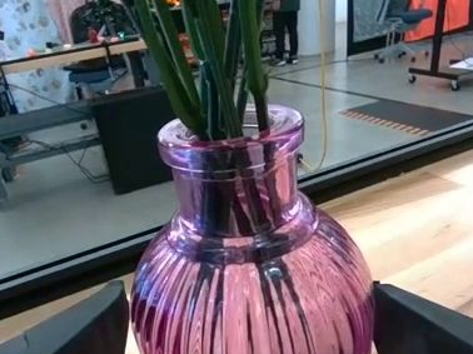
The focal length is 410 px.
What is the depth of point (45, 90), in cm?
366.8
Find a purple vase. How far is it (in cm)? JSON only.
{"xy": [253, 304], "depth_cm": 8.5}
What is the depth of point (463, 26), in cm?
444.4
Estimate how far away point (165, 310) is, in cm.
9.2
